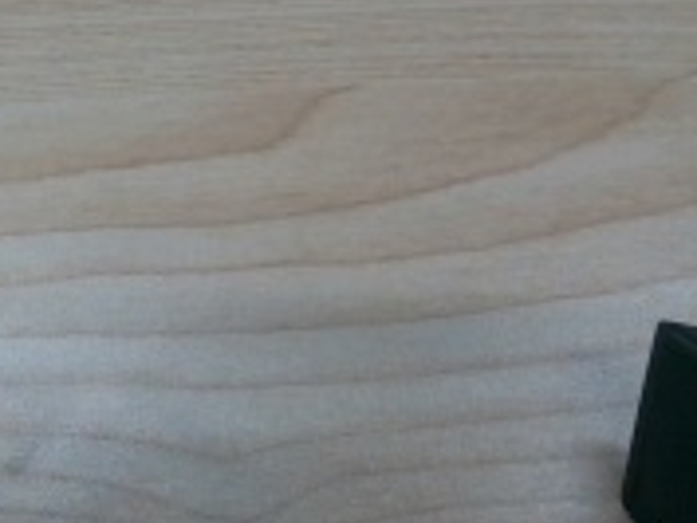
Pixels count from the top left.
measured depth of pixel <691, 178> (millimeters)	137
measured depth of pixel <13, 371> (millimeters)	122
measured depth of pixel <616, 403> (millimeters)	117
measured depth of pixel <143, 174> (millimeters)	142
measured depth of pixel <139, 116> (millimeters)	149
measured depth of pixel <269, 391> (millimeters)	119
